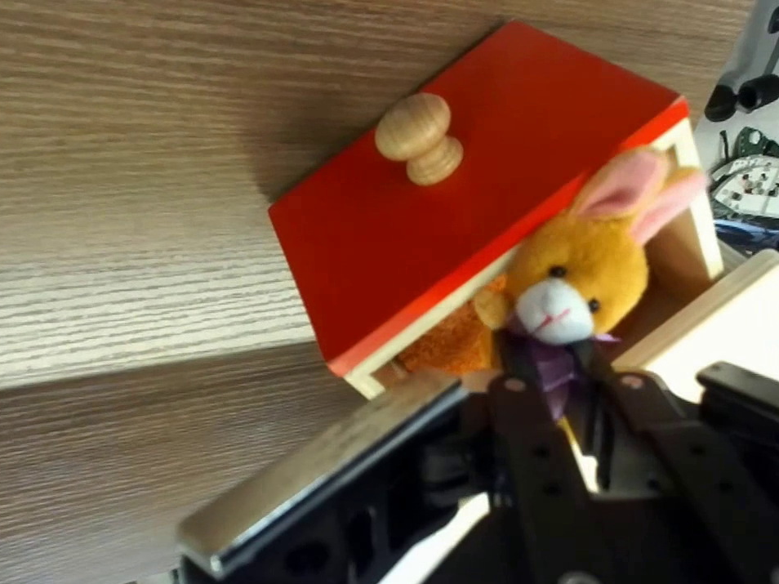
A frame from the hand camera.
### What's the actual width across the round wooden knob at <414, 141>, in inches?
1.1 in.

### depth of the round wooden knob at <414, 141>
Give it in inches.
7.0 in.

